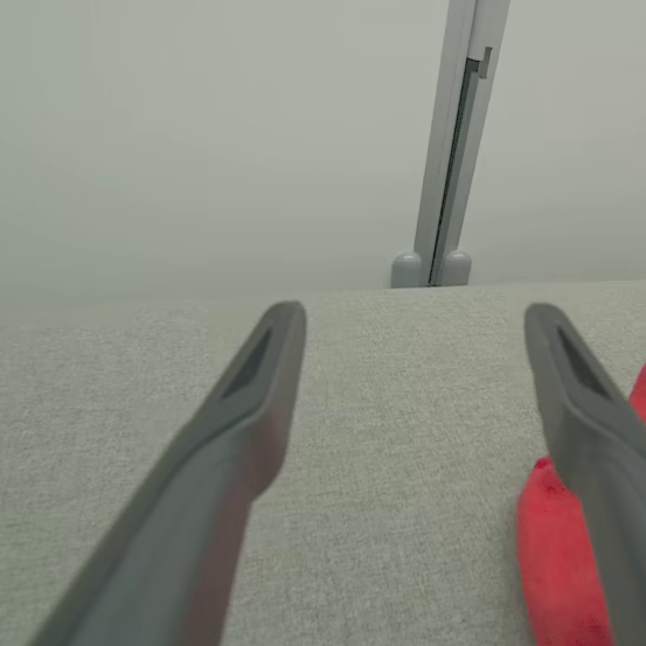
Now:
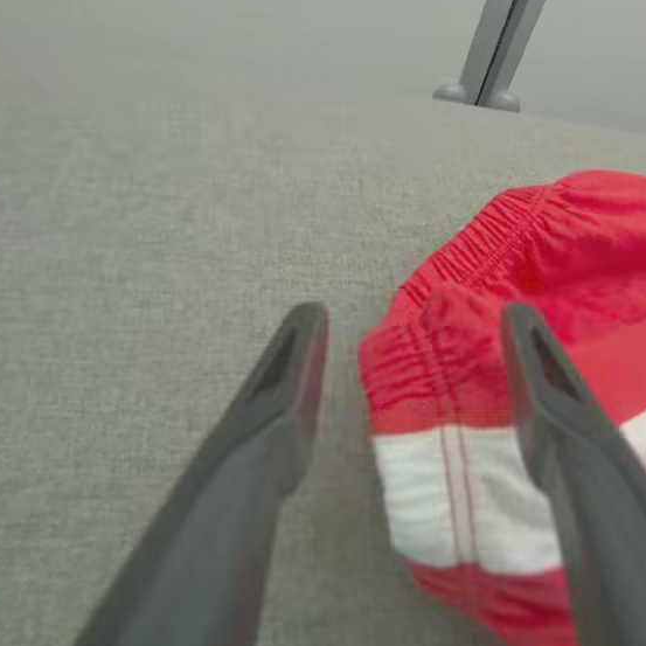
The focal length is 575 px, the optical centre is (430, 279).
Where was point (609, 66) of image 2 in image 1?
[543, 210]
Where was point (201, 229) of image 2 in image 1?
hidden
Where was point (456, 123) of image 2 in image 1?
[404, 312]
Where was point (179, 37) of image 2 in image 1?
[163, 251]
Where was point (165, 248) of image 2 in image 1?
hidden
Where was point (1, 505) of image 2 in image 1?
out of view
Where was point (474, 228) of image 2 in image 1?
hidden
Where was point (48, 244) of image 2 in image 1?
[74, 499]
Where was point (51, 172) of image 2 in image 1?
[71, 430]
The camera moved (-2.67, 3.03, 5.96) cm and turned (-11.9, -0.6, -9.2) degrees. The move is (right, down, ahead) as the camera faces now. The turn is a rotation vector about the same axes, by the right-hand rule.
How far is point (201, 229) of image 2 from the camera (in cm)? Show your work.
Match in image 1: hidden, so can't triangulate
Estimated depth ≈ 22.5 cm
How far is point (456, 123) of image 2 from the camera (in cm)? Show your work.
Match in image 1: (404, 312)
Lens distortion: small
Without the rotation = (404, 312) rotated by (11.9, 0.6, 9.2) degrees = (414, 188)
Shift in y = 188 - 123 = 65 px
Pixels from centre = 188 - 279 = -91 px
Depth = (focal length × move down - pixels from centre × move ahead) / shift = (575 × 3.03 - (-91) × 5.96) / 65 = (1742.25 - (-542.36)) / 65 = 2284.61 / 65 = 35.1 cm
